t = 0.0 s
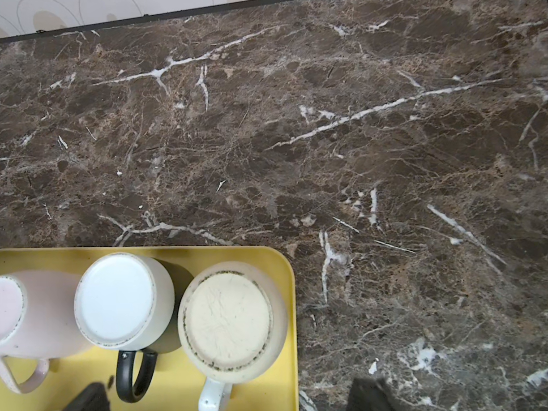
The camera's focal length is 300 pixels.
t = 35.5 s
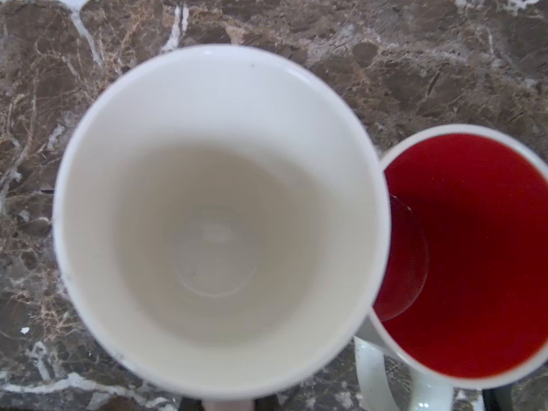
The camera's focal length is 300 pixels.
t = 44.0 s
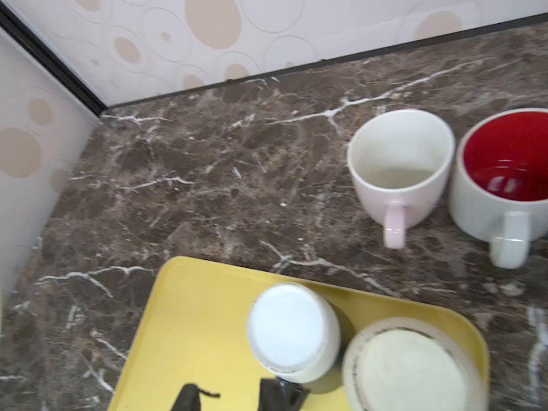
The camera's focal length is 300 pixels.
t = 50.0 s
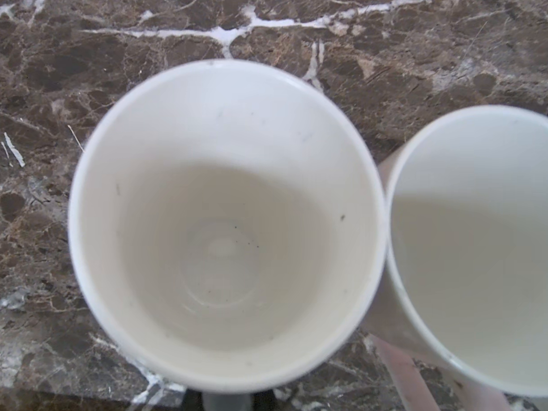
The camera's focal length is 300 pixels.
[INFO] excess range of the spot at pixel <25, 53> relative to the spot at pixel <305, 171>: 8.8 centimetres
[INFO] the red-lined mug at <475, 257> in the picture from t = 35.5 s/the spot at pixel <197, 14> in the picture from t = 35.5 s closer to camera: The red-lined mug at <475, 257> in the picture from t = 35.5 s
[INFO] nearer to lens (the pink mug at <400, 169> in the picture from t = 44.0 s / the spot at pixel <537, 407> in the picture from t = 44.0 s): The spot at pixel <537, 407> in the picture from t = 44.0 s
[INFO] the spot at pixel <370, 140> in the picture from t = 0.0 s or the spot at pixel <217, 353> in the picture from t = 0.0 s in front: The spot at pixel <217, 353> in the picture from t = 0.0 s
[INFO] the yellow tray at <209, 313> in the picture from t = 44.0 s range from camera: 37.8 centimetres
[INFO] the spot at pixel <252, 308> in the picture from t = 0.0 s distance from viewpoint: 21.6 centimetres
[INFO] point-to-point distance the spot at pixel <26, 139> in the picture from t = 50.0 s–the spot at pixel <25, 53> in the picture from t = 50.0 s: 6.1 centimetres
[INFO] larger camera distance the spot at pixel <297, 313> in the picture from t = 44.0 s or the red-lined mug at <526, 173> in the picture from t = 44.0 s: The red-lined mug at <526, 173> in the picture from t = 44.0 s
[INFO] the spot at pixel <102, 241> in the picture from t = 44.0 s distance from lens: 52.3 centimetres
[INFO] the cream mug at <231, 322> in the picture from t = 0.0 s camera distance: 21.3 centimetres
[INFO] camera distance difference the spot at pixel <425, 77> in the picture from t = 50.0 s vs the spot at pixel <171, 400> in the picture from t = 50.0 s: 8.0 centimetres
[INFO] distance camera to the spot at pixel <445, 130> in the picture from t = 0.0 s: 37.7 centimetres
